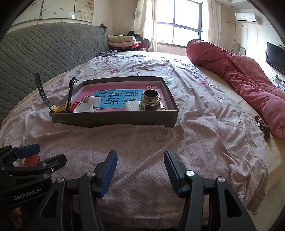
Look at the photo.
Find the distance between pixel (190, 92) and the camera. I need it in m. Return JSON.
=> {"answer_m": 0.356}
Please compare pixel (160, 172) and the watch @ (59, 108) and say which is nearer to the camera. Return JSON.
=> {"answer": "pixel (160, 172)"}
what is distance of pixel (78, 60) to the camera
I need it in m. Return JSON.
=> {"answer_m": 0.858}
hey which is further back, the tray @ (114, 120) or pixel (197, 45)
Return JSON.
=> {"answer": "pixel (197, 45)"}
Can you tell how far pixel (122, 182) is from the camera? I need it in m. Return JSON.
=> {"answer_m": 0.133}
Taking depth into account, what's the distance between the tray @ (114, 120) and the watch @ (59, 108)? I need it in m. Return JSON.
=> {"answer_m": 0.162}
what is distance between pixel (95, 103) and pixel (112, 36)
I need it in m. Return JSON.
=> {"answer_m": 1.993}
